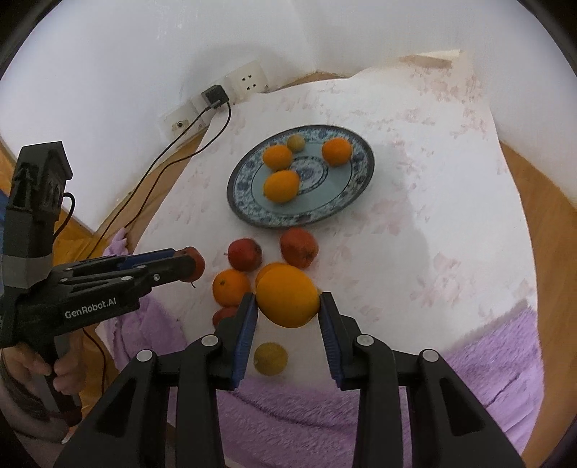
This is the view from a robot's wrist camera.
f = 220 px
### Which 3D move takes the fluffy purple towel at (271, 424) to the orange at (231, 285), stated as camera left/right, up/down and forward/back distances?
Left by 3.6 cm, up by 9.2 cm, forward by 6.2 cm.

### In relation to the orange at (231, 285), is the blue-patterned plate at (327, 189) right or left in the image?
Right.

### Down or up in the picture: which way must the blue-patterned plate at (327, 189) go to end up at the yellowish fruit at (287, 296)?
Down.

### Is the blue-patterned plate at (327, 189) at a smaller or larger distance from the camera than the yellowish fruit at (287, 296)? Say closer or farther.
Farther.

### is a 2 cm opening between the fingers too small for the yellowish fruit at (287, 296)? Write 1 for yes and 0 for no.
1

